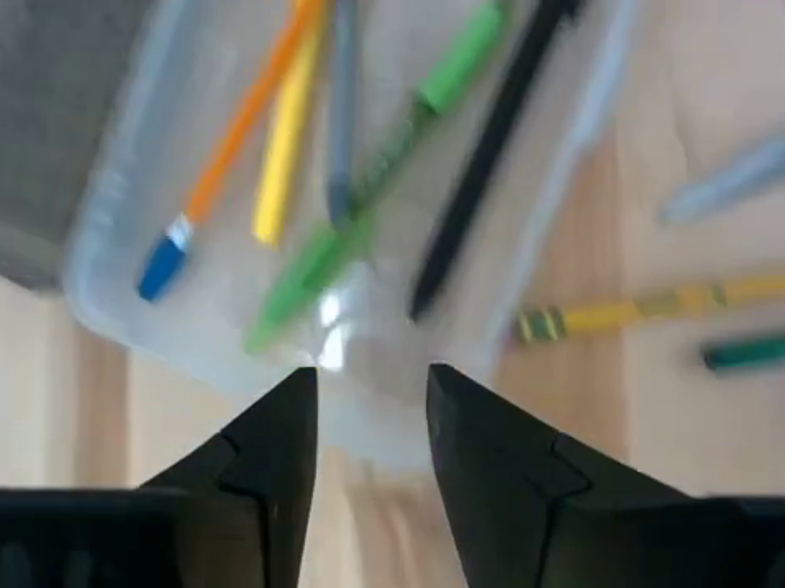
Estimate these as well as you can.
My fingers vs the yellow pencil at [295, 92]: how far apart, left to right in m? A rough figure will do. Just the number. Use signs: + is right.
-0.02

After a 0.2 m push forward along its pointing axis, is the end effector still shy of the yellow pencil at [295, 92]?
no

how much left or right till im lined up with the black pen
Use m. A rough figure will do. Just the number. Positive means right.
+0.05

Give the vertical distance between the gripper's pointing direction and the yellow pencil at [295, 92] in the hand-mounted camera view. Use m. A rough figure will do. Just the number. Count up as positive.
+0.06

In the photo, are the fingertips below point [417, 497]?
no

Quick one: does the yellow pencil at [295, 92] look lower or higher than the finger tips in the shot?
higher

